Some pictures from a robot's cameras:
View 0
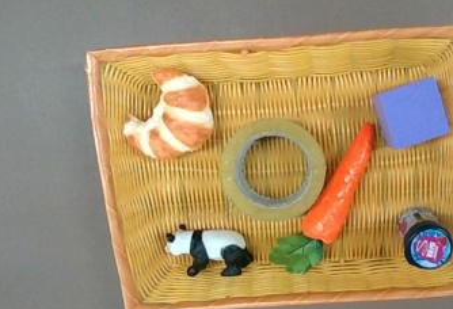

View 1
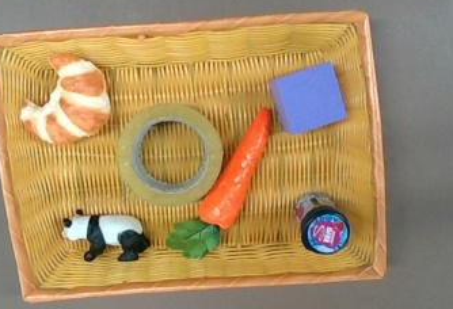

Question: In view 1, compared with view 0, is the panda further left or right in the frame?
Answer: left

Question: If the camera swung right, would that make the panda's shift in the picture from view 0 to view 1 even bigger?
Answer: yes

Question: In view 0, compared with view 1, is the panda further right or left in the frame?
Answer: right

